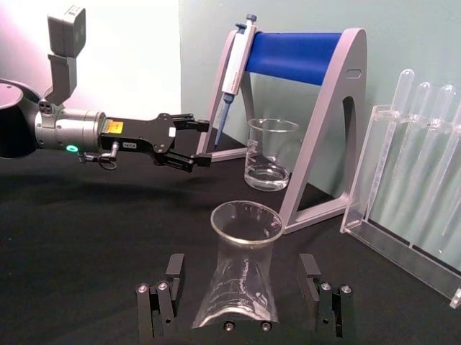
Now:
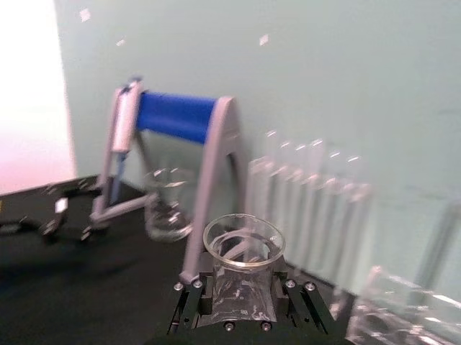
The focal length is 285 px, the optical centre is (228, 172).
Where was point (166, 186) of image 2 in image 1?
[270, 131]
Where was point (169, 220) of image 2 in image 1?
[268, 170]
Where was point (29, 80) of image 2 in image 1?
[153, 34]
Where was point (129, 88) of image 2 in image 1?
[243, 27]
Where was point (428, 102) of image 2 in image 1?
out of view
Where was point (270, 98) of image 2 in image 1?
[410, 34]
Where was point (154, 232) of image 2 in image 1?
[251, 179]
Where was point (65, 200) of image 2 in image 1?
[174, 129]
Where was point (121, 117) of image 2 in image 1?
[233, 58]
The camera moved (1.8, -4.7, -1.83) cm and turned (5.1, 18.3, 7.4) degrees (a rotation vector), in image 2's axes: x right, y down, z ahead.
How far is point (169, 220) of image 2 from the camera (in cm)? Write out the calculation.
Same point in image 1: (268, 170)
Lens distortion: small
Corrected for the turn = (268, 170) rotated by (-5.1, -18.3, -7.4) degrees = (177, 196)
Parallax in y = 196 - 220 = -24 px
Pixels from centre = 196 - 172 = 24 px
Depth = (focal length * move down - pixels from centre * move ahead) / parallax = (285 * (-4.7) - 24 * (-1.83)) / (-24) = (-1339.5 - (-43.92)) / (-24) = -1295.58 / (-24) = 54.0 cm
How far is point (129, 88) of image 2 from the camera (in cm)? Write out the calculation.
Same point in image 1: (243, 27)
Lens distortion: small
Corrected for the turn = (243, 27) rotated by (-5.1, -18.3, -7.4) degrees = (134, 57)
Parallax in y = 57 - 88 = -31 px
Pixels from centre = 57 - 172 = -115 px
Depth = (focal length * move down - pixels from centre * move ahead) / parallax = (285 * (-4.7) - (-115) * (-1.83)) / (-31) = (-1339.5 - 210.45) / (-31) = -1549.95 / (-31) = 50.0 cm
